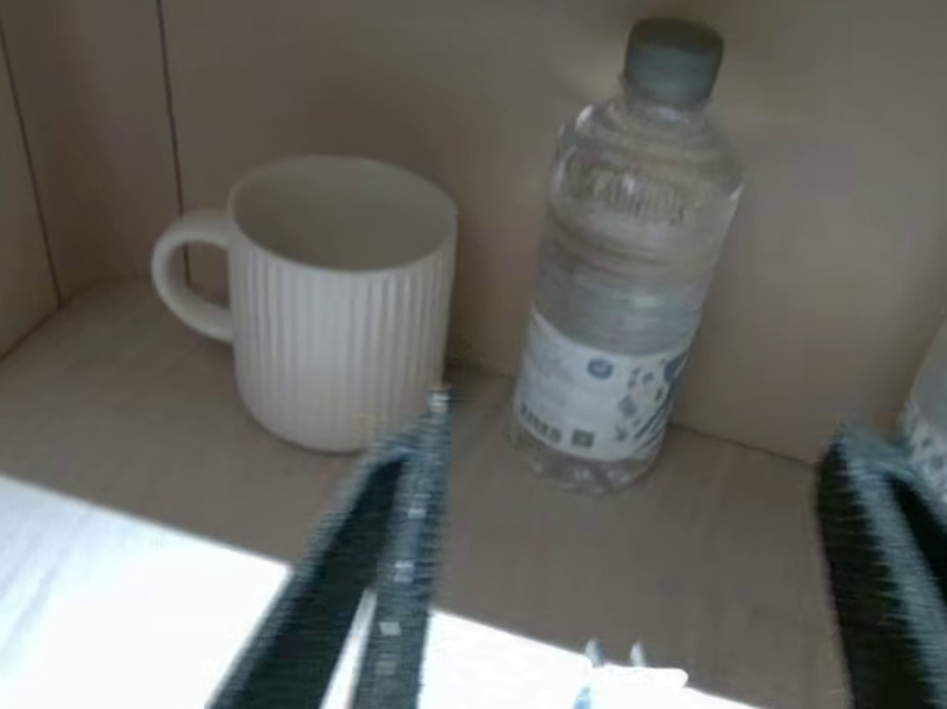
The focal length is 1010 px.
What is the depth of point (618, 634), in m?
0.385
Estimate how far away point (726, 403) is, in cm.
46.1
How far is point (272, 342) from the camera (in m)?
0.400
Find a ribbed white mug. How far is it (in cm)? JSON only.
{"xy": [329, 295], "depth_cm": 37.9}
